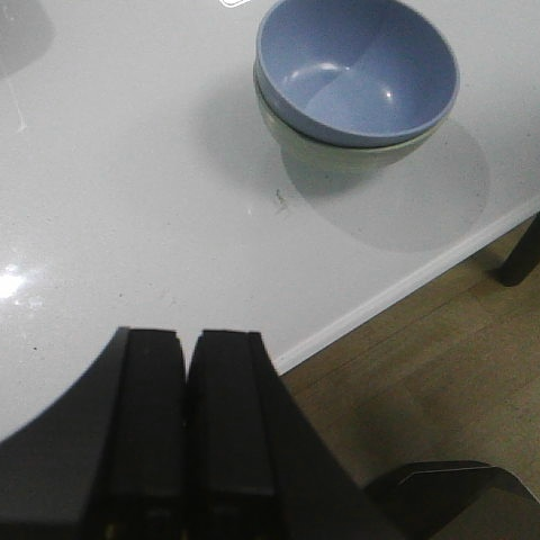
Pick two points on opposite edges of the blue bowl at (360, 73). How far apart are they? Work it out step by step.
Actual size ~ 13.3 cm
Edge pixels: (255, 73), (458, 73)
Size in the image = 458 - 255 = 203 px
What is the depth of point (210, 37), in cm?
47.9
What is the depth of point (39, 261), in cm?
37.8
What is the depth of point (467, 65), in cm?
44.9
